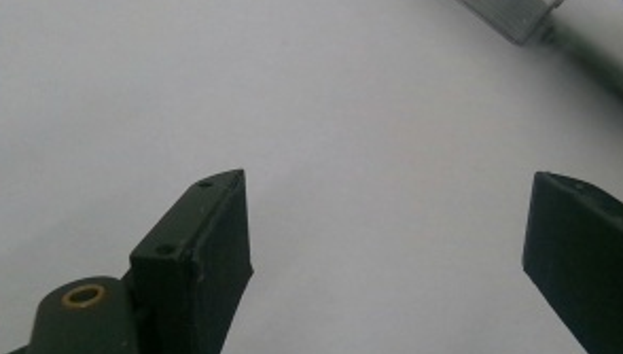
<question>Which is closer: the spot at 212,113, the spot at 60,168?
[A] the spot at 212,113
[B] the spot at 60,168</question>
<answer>B</answer>
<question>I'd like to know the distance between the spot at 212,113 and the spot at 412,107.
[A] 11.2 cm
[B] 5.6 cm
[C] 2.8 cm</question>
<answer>A</answer>
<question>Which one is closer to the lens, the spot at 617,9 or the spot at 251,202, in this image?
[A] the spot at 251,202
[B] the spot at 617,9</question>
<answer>A</answer>
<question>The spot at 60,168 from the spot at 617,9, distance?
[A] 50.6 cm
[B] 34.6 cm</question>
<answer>A</answer>
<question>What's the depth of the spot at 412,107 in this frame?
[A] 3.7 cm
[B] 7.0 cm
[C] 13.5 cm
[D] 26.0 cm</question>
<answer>D</answer>
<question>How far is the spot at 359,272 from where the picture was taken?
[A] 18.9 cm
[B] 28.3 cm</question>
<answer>A</answer>
